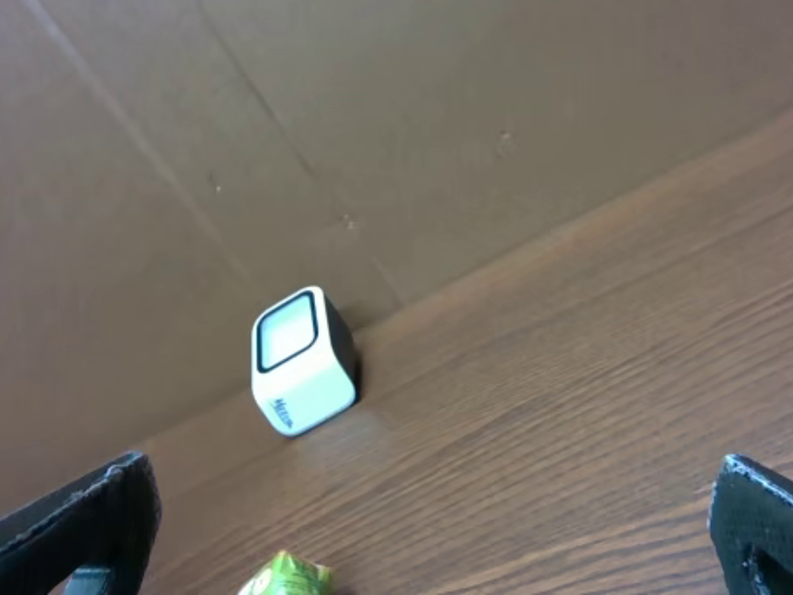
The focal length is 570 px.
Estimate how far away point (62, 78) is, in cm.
58.2
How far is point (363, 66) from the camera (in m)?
0.564
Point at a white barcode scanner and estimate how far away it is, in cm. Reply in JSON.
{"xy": [303, 347], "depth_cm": 54.2}
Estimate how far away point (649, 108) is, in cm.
56.9
